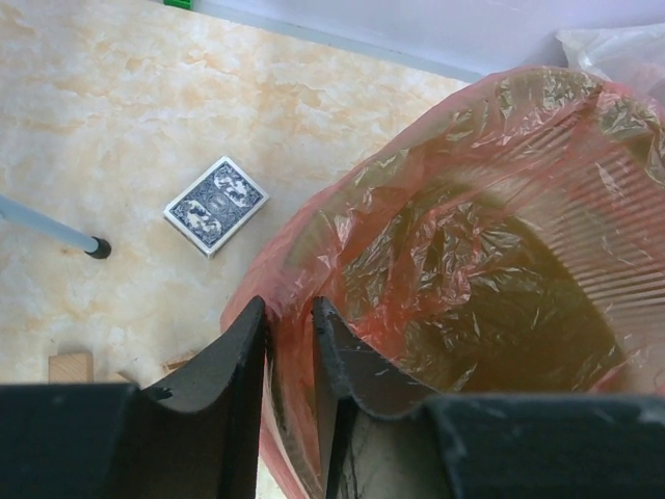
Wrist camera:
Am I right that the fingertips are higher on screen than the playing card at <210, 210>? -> No.
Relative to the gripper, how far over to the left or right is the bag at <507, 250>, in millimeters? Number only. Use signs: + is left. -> -134
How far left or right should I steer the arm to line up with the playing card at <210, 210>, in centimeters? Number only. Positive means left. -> 8.0
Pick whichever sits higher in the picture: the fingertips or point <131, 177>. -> Point <131, 177>.
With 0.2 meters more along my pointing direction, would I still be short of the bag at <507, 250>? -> No.
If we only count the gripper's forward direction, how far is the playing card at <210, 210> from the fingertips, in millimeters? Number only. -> 238
